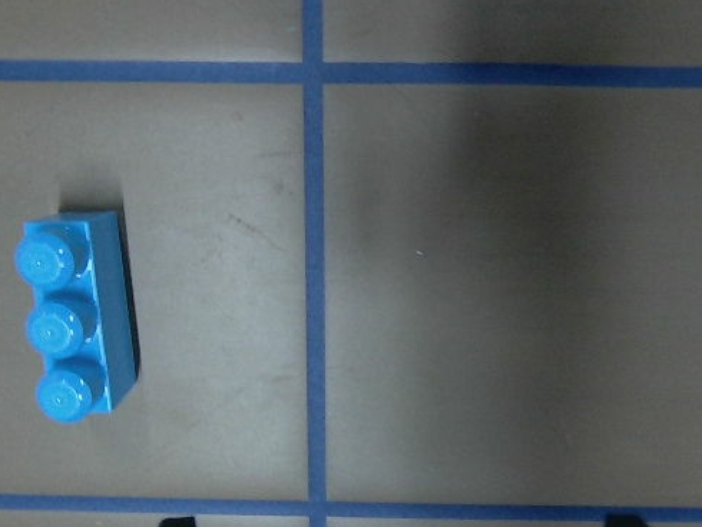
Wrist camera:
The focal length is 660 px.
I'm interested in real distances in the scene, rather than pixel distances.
**Pixel column 29, row 378 from pixel column 53, row 42, distance?**
7.2 in

**Judging from the image, how far is pixel column 268, row 249 from pixel column 621, row 504?**
9.9 in

**For the log: distance between pixel column 698, row 304 and pixel column 63, row 297?**
12.9 in

